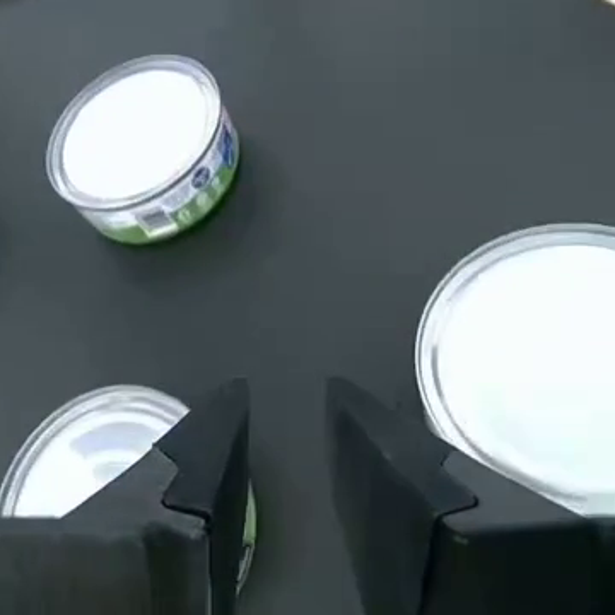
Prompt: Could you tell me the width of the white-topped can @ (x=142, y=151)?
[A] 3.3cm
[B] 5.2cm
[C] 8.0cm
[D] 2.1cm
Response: C

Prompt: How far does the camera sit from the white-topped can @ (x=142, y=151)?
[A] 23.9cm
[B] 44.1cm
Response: A

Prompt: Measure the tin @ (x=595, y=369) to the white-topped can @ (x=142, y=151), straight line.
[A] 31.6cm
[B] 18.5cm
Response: B

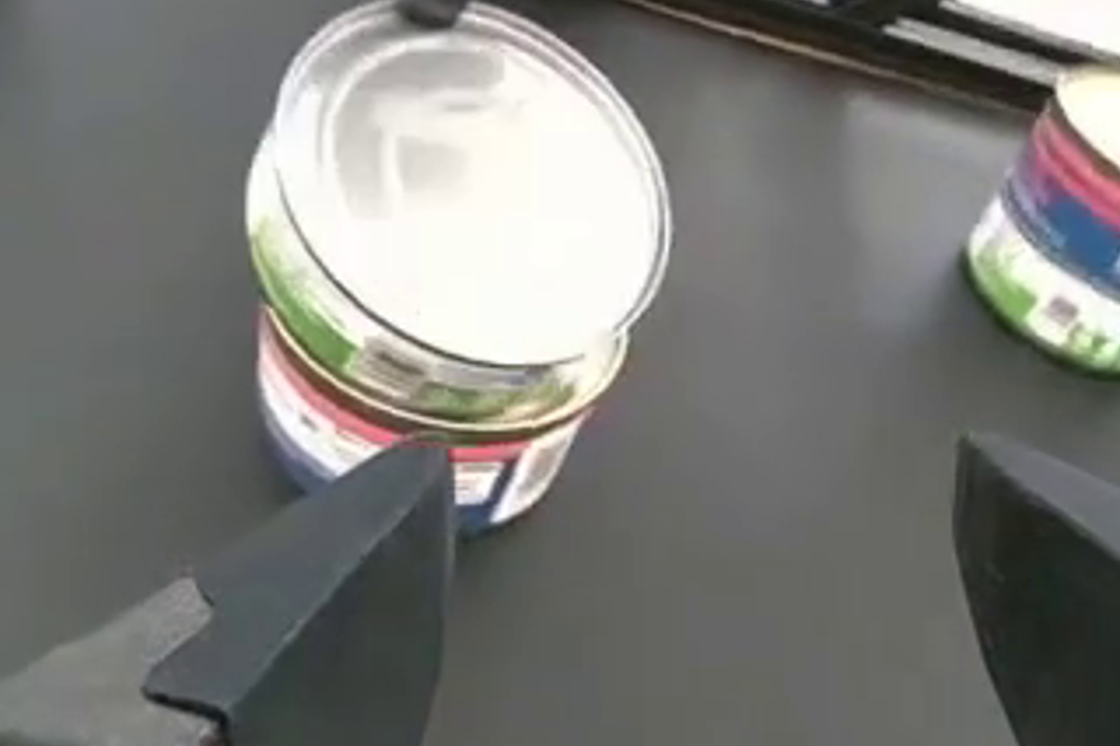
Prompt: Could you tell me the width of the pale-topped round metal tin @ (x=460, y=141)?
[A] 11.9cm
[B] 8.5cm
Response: B

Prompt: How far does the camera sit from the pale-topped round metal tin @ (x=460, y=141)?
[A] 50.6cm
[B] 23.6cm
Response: B

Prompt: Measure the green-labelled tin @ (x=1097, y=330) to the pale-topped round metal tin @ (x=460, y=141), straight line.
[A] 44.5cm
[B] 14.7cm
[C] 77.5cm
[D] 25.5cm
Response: D

